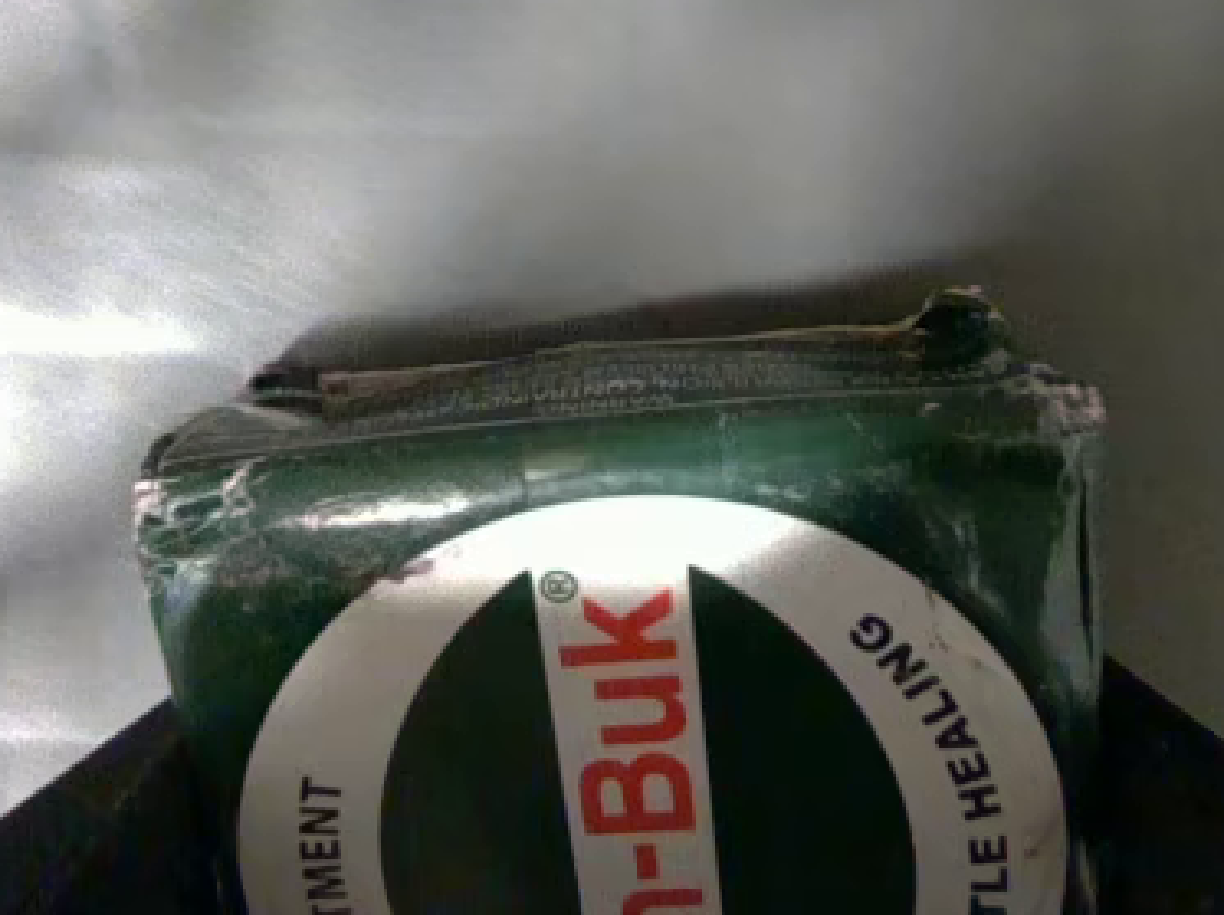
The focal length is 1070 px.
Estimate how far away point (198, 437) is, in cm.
7.1
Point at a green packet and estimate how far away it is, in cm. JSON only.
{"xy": [631, 647], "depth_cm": 6.7}
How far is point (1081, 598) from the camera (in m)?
0.07
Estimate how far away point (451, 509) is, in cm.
6.6
